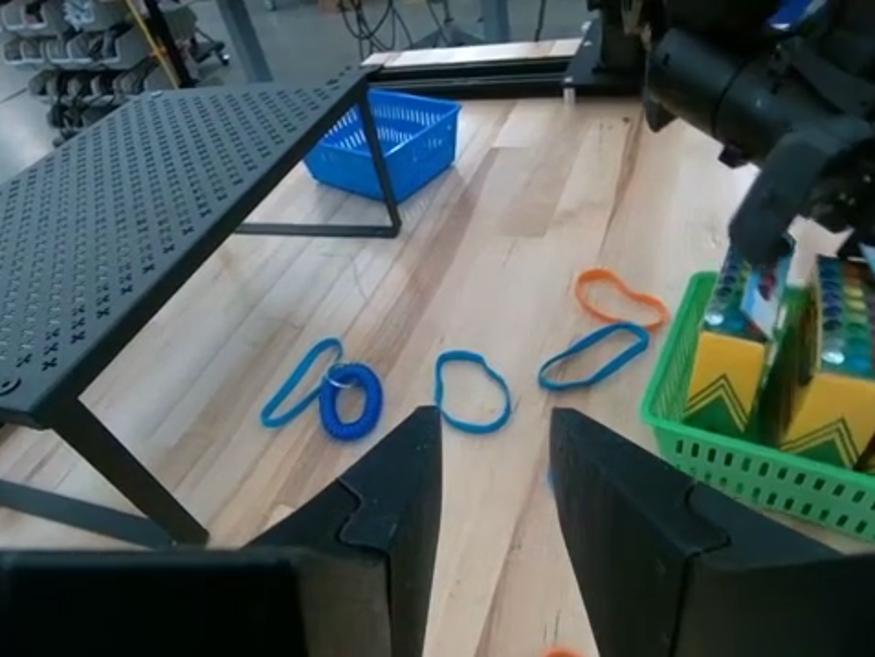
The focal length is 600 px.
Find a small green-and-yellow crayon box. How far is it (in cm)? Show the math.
Location: (736, 336)
Edges: (698, 333), (770, 348)
Size in the image = sqrt((770 - 698)**2 + (348 - 333)**2) = 74 px
Actual size ~ 2.7 cm
Distance = focal length * actual size / size in the image = 600 * 2.7 / 74 = 21.9 cm
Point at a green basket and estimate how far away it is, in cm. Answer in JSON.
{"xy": [853, 503], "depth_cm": 23.5}
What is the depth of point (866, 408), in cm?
21.7
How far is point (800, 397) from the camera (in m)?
0.23
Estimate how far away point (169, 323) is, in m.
0.49
